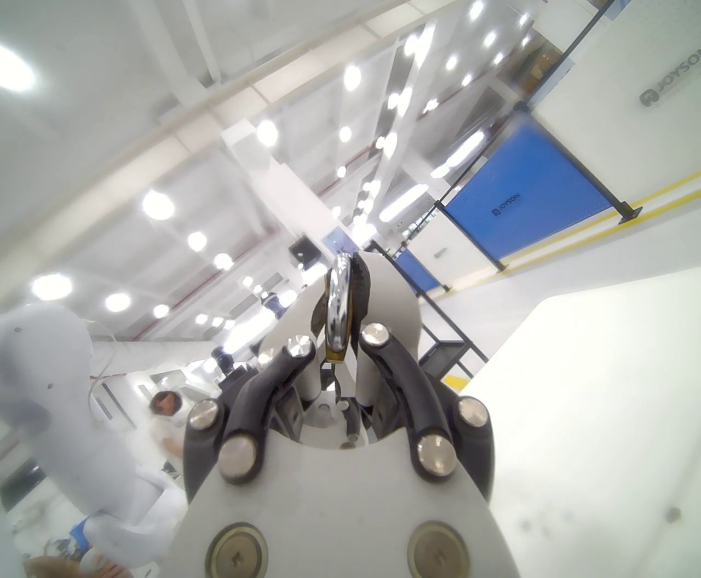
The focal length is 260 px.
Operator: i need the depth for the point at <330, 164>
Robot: Depth: 198.3in.
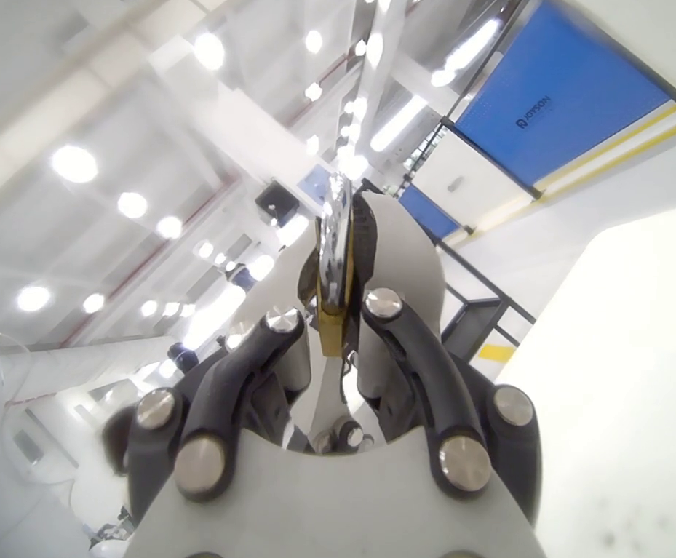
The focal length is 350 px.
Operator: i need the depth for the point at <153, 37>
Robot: Depth: 103.7in.
